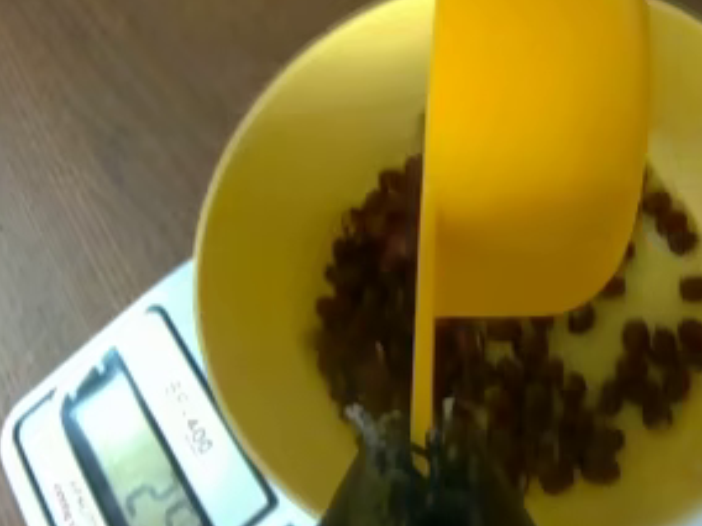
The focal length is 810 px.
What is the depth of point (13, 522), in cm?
22.8
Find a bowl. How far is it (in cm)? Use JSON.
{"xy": [260, 188], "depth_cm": 17.5}
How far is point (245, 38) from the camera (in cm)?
29.7
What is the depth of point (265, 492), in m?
0.20
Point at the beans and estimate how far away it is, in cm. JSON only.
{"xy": [384, 300], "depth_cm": 18.5}
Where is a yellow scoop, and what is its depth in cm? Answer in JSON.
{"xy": [535, 90], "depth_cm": 11.0}
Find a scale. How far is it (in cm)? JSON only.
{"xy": [137, 475], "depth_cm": 20.9}
